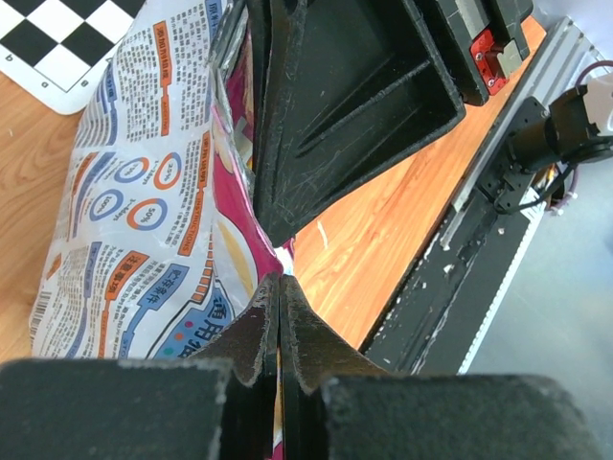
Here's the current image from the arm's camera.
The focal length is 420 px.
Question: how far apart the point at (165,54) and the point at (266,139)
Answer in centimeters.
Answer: approximately 16.8 centimetres

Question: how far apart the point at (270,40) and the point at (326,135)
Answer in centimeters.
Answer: approximately 3.5 centimetres

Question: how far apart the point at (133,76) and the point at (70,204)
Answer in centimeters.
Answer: approximately 9.9 centimetres

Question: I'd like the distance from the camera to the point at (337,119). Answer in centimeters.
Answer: approximately 13.3 centimetres

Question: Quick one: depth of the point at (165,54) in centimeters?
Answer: approximately 25.7 centimetres

